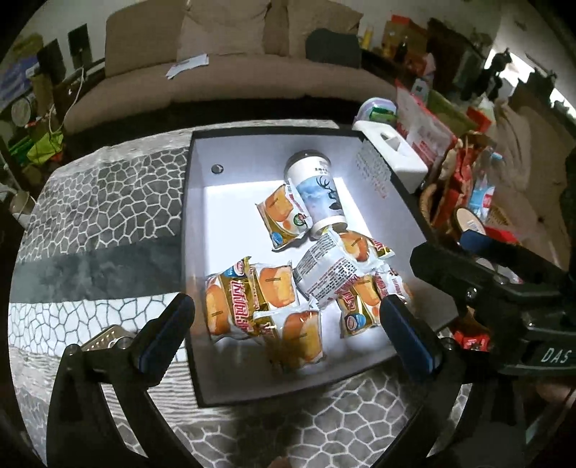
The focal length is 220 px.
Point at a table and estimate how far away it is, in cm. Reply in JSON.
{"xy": [104, 216], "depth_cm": 30.8}
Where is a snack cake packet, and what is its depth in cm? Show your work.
Pixel: (284, 216)
Edge pixels: (265, 225), (301, 206)
Size in the image = √((301 − 265)² + (225 − 206)²) = 41 px
Actual size ≈ 6.0 cm
Distance from the camera = focal length × actual size / size in the image = 220 × 6.0 / 41 = 32.2 cm
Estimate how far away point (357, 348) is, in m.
0.26
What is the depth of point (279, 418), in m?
0.20
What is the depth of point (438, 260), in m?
0.09
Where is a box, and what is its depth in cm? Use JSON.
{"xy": [202, 360], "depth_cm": 15.7}
